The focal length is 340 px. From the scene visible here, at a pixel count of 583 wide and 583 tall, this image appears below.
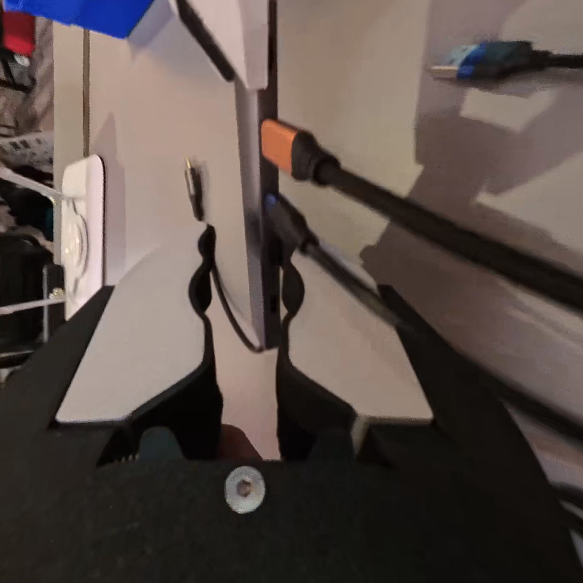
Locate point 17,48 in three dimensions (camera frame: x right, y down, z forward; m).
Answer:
(-2.894, -2.571, 2.951)

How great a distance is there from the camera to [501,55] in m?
0.114

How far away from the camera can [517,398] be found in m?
0.134

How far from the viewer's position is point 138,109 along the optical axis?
0.980 feet

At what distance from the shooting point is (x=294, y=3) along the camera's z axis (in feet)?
0.571

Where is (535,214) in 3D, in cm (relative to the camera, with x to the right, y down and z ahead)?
(8.0, -2.8, 12.4)

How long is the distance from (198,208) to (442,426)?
21.6 centimetres

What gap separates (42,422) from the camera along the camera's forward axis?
0.059 metres

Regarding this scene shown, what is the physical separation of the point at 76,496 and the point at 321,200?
157 millimetres

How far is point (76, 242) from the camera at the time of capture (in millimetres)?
408

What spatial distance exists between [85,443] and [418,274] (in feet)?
0.432

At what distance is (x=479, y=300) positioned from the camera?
13.8cm

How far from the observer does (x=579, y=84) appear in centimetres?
11.2

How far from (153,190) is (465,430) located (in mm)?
296

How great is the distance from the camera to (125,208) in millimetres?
332

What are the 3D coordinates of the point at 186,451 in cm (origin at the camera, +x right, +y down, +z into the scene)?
(-3.6, 5.1, 11.7)
